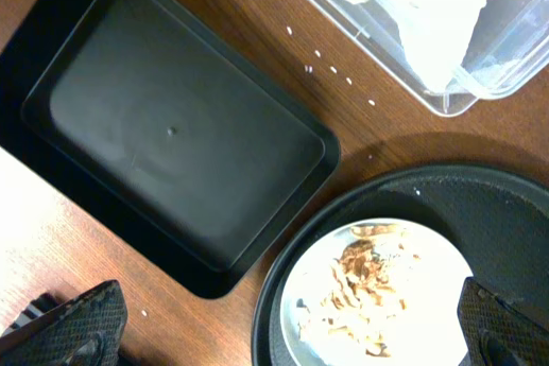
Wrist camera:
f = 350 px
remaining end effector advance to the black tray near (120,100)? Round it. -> 10 in.
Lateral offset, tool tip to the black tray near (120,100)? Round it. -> 6 in to the left.
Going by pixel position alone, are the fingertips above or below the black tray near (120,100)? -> Below.
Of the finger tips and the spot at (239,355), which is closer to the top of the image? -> The finger tips.
